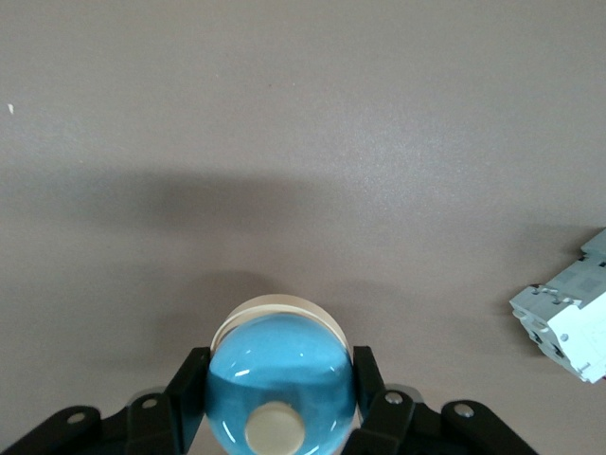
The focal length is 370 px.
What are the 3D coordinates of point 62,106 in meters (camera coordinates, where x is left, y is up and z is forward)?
(0.132, 0.066, 0.196)

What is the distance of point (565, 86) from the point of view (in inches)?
7.81

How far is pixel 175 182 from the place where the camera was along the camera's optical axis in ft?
0.663

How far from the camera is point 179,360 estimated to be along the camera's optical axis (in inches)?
8.43

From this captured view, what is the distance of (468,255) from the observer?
0.686ft

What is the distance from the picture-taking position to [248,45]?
194 mm

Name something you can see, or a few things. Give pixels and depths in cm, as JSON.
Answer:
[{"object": "bell", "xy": [281, 380], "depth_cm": 12.0}]

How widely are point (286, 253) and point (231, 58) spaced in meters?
0.110

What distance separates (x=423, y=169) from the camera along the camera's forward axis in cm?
20.3

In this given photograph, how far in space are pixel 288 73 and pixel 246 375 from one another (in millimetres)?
152

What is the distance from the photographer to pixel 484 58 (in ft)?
0.644

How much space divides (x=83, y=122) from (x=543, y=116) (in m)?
0.252

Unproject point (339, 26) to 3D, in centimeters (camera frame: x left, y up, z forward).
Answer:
(-1.8, 10.8, 19.3)

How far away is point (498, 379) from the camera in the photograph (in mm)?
218
